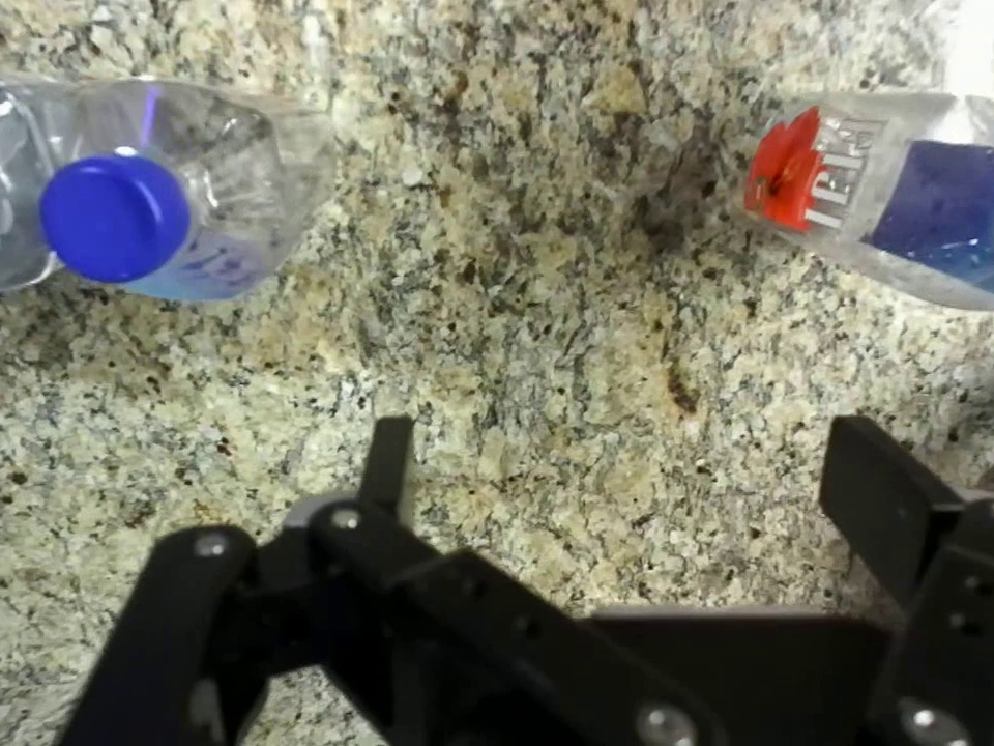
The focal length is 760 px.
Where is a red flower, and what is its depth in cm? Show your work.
Location: (787, 172)
Edges: (772, 221), (798, 116)
Size in the image = sqrt((798 - 772)**2 + (221 - 116)**2) = 108 px
Actual size ~ 4.4 cm
Depth = focal length * actual size / size in the image = 760 * 4.4 / 108 = 31.0 cm
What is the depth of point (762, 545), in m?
0.433
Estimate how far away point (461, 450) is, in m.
0.402
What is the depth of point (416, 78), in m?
0.338
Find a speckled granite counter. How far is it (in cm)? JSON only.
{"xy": [520, 342], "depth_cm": 38.4}
